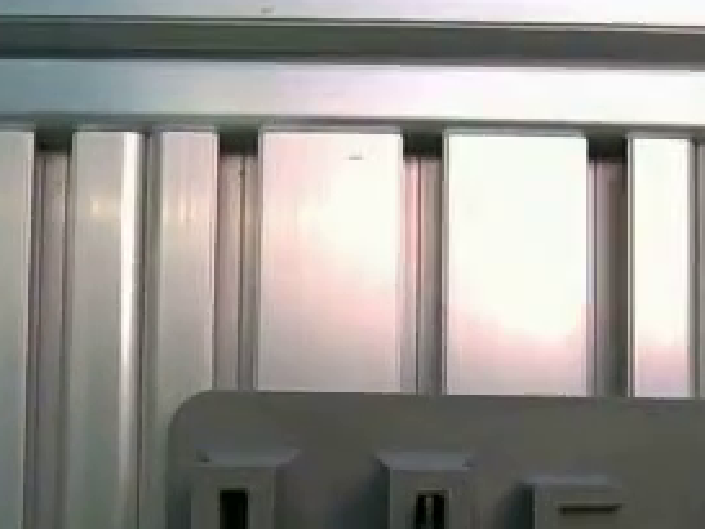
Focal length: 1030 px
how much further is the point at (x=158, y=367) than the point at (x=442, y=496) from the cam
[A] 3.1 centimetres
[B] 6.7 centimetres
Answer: [A] 3.1 centimetres
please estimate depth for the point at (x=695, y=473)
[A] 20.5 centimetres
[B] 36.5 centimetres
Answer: [A] 20.5 centimetres
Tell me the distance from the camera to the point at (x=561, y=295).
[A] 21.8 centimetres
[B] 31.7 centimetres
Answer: [A] 21.8 centimetres
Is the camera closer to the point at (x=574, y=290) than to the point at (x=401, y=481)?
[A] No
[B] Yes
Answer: [A] No
